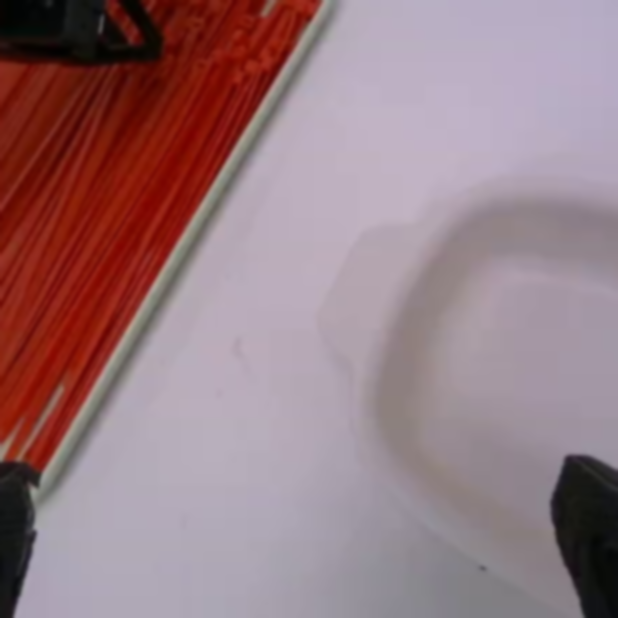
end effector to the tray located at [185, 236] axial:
0.203 m
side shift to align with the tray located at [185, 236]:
0.059 m left
